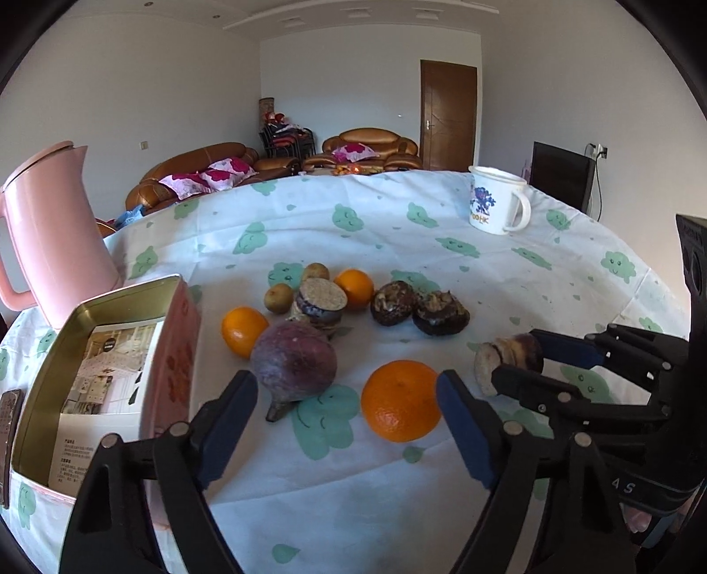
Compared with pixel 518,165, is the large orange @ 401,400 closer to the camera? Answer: Yep.
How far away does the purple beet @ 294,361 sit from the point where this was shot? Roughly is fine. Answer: 136mm.
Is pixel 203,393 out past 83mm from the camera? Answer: Yep.
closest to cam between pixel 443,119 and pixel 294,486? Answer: Pixel 294,486.
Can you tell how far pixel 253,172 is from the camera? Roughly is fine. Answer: 2762mm.
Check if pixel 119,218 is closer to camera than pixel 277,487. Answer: Nope.
